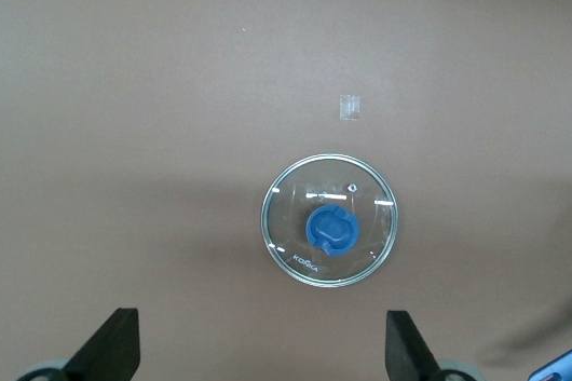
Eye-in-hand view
aligned with the lid within 50 mm? (Y/N) N.
What is the depth gap between the gripper fingertips and the lid, along the approach direction only? (Unit: millimeters) 310 mm.
